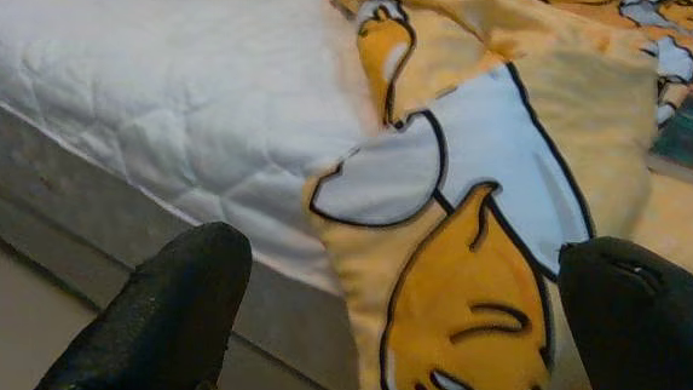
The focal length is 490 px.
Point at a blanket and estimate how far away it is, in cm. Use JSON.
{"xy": [529, 51], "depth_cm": 40.7}
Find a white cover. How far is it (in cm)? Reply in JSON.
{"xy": [186, 57], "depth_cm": 63.3}
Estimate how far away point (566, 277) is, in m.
0.097
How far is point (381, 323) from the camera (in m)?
0.346
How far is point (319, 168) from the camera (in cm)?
45.5
